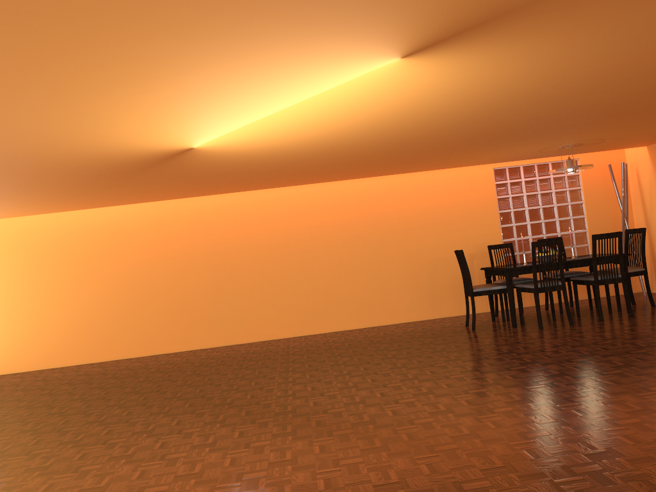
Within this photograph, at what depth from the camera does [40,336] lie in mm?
6502

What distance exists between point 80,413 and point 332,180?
11.2 ft

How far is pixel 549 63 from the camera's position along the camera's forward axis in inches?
111

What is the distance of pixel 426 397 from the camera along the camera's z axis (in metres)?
3.35

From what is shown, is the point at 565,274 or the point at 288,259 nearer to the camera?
the point at 565,274

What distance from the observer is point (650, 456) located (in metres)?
2.15

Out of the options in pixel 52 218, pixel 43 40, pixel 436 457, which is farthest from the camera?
pixel 52 218

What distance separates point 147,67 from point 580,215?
6.05 meters

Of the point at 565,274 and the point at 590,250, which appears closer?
the point at 565,274

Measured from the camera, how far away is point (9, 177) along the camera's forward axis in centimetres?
398

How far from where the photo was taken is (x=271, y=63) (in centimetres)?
234

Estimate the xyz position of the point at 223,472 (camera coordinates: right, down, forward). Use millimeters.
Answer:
(-461, 1004, 2518)

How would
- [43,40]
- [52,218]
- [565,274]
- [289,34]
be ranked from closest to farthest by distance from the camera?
[43,40] → [289,34] → [565,274] → [52,218]

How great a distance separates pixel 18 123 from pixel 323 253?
4272 millimetres

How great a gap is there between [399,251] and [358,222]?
0.60m

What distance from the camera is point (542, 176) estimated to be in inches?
272

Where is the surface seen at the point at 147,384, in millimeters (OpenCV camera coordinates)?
(-1525, 1173, 4805)

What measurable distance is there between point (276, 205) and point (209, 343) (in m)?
1.80

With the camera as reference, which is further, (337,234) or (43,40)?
(337,234)

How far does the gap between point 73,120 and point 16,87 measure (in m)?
0.54

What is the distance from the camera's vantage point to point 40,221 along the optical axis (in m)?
6.53

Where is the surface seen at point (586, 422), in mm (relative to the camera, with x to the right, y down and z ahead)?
(1182, 807, 2597)

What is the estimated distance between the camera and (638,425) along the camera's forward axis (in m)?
2.48
